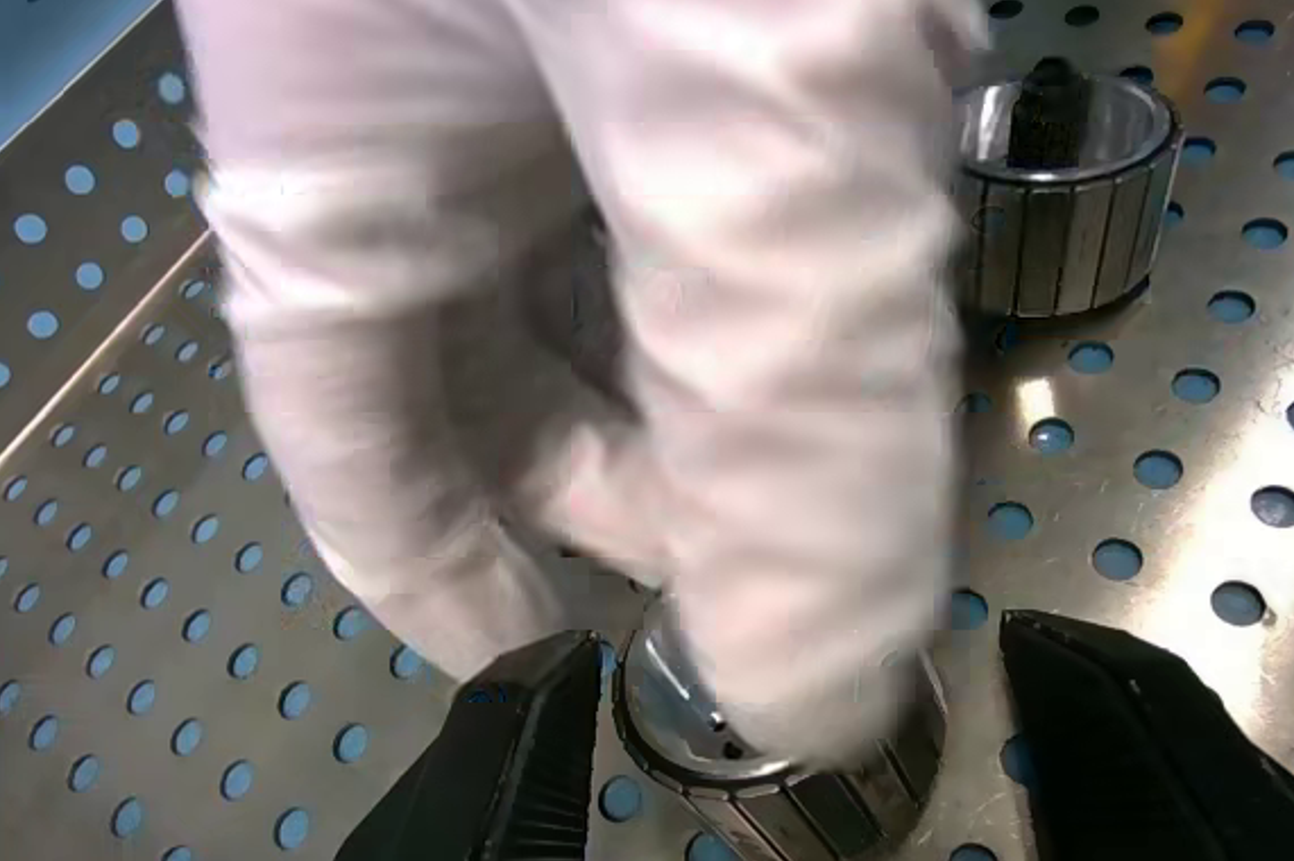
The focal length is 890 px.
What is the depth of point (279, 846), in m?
0.139
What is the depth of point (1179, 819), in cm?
6.7
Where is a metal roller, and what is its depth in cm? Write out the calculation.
Location: (1061, 225)
Endpoints: (1064, 313), (1070, 77)
Size in pixels = sqrt((1070 - 1064)^2 + (313 - 77)^2) = 236 px
Real size: about 3.6 cm
Distance = focal length * real size / size in pixels = 890 * 3.6 / 236 = 13.6 cm
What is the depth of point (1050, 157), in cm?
13.7
